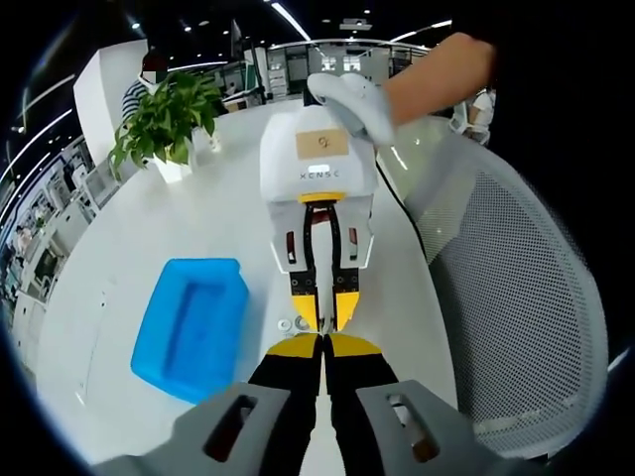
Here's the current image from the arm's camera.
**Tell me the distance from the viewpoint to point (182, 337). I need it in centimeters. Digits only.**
20.6

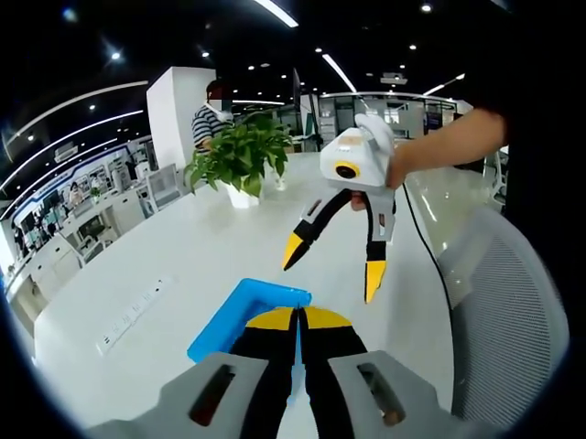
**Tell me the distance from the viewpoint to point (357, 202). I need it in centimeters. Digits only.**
25.2

